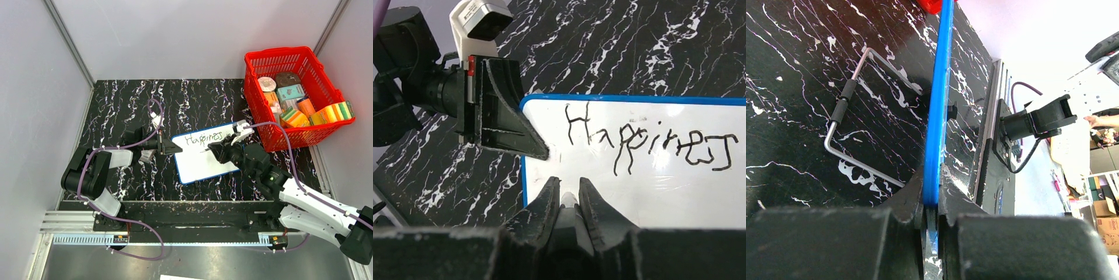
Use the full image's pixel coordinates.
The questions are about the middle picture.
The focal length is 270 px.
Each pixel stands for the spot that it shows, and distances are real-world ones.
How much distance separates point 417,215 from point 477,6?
40.3 centimetres

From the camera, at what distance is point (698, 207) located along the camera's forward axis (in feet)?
0.73

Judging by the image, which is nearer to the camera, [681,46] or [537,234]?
[537,234]

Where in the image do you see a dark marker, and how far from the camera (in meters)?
(571,240), 0.071 meters

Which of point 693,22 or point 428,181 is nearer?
point 693,22

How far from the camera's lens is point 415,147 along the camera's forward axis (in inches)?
24.21

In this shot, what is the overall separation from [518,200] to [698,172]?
0.28 m

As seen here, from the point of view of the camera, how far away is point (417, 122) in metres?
0.34

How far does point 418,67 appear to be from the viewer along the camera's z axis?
1.020ft

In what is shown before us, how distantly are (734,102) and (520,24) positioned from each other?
605 mm

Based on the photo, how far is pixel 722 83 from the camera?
37.8cm

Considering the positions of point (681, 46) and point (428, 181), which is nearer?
point (681, 46)

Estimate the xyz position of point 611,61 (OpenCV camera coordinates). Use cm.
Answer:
(9.7, -14.4, 49.2)

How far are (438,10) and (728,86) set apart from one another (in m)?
0.67

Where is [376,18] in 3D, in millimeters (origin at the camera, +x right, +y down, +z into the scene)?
(-171, -114, 264)

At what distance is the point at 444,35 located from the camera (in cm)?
70.6

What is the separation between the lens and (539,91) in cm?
50.0

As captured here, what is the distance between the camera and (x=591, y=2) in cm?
61.0
